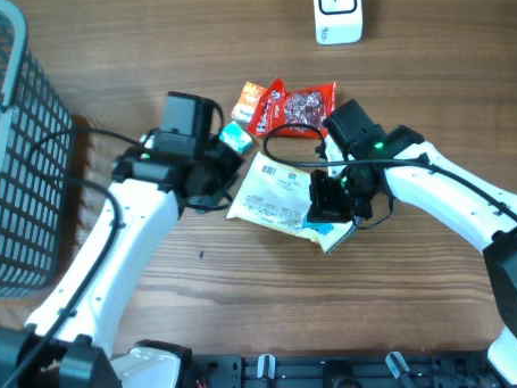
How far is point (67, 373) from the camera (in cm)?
39.7
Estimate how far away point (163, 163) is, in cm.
55.3
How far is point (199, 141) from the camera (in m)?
0.633
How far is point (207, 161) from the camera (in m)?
0.681
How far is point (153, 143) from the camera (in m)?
0.610
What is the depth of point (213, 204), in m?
0.739
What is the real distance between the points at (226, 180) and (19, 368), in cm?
35.4
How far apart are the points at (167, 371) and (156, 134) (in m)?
0.295
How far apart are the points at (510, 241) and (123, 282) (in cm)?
34.6
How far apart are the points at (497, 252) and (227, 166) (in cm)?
40.3
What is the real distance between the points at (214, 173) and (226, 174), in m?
0.039
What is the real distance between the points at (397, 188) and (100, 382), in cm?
36.4
